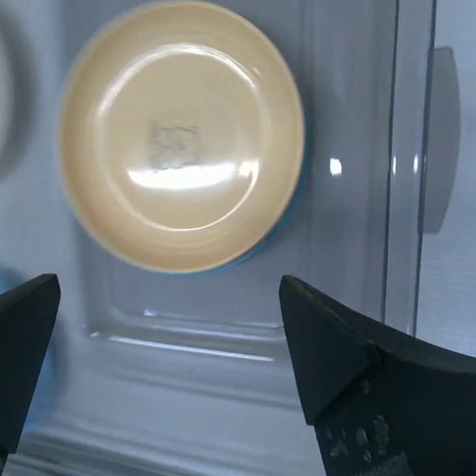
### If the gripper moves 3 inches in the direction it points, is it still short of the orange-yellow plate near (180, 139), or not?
Yep.

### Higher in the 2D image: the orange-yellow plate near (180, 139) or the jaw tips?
The orange-yellow plate near (180, 139).

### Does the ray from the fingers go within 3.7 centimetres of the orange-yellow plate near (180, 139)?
Nope.

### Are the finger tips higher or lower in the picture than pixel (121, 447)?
Higher.

